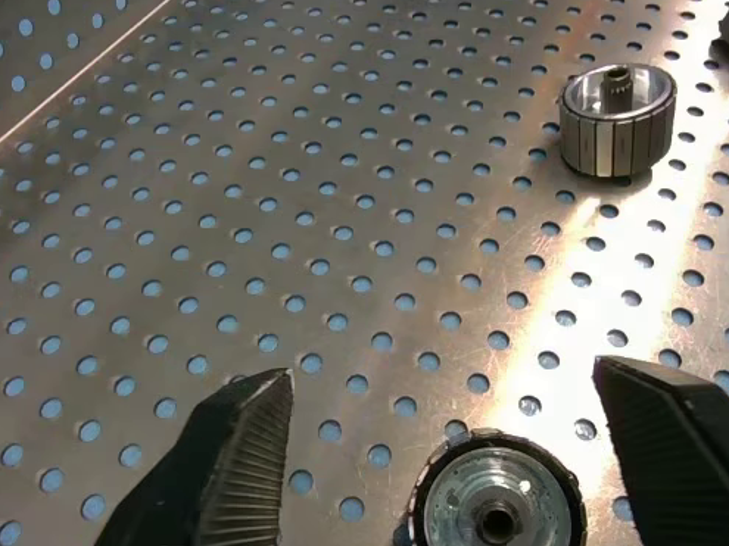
[INFO] the roller @ column 497, row 524 depth estimate: 5.2 inches
[INFO] the roller @ column 497, row 524 / point column 520, row 230 distance: 4.0 inches
[INFO] camera depth of point column 74, row 93: 10.4 inches
[INFO] point column 393, row 464 vs point column 606, row 296 closest: point column 393, row 464
[INFO] point column 348, row 202 camera distance: 8.3 inches
